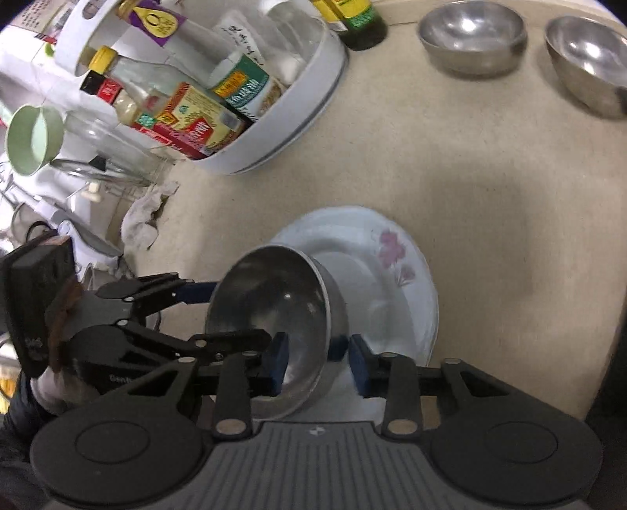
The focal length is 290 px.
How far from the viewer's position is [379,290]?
182 millimetres

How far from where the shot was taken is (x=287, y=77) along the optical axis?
314 millimetres

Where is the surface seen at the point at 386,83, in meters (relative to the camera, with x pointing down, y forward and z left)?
(-0.214, 0.279, -0.084)

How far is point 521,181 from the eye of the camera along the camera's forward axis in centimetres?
17.2

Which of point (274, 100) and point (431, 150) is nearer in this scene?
point (431, 150)

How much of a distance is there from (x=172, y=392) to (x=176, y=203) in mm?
517

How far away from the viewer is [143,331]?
0.502 ft

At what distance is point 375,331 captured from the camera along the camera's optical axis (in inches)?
6.98

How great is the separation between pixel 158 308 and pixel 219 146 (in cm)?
21.8

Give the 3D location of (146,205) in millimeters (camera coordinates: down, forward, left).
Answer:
(-133, 518, 338)

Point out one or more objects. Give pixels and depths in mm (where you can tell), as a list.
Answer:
- white round caddy (274, 130): 309 mm
- green cup (33, 137)
- pink flower (392, 248): 181 mm
- steel bowl (274, 309): 193 mm
- dark sauce bottle (361, 23): 279 mm

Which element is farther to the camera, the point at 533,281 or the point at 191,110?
the point at 191,110

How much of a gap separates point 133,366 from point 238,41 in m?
0.377

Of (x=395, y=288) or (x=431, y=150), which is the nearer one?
(x=395, y=288)

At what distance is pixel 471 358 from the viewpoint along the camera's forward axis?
16.6cm

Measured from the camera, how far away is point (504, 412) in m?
0.054

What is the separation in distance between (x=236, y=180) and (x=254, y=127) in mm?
107

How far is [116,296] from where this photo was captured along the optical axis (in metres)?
0.198
